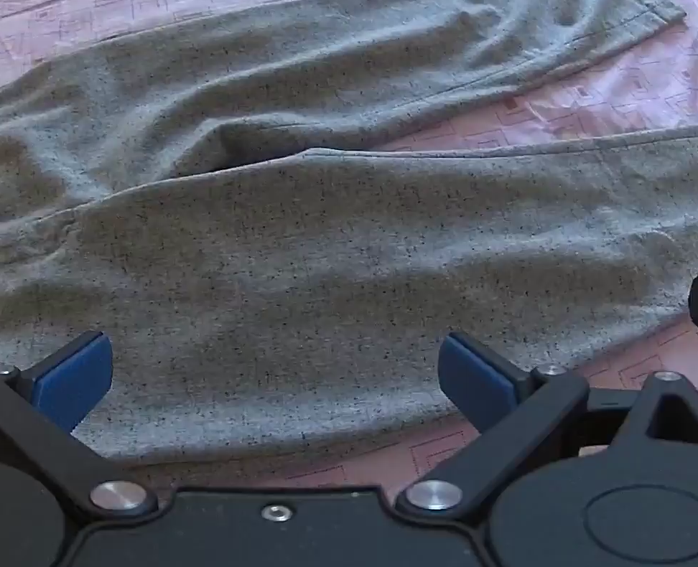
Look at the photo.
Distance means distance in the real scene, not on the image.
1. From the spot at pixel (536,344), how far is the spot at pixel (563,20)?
14.0 inches
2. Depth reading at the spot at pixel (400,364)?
13.8 inches
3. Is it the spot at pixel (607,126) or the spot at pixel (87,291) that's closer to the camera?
The spot at pixel (87,291)
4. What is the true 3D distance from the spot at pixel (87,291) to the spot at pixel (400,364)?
8.4 inches
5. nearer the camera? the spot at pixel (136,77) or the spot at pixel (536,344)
The spot at pixel (536,344)
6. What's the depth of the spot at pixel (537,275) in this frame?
14.5 inches
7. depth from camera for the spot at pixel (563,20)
19.2 inches
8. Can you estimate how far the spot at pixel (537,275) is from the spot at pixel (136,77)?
14.5 inches
